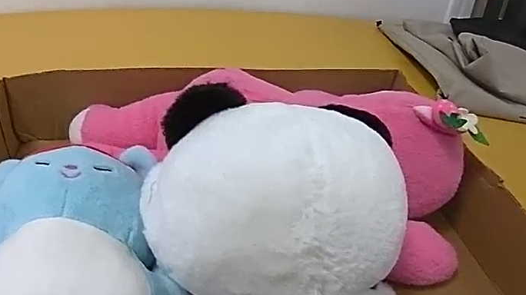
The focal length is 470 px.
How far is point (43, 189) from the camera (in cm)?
26.3
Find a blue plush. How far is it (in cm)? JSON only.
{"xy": [51, 235], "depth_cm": 24.1}
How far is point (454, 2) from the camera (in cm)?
107.3
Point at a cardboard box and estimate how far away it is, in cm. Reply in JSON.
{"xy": [508, 263], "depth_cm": 39.1}
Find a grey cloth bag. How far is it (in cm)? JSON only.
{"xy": [495, 79], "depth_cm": 74.0}
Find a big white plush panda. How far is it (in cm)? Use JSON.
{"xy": [274, 211], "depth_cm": 23.8}
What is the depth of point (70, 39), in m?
0.713
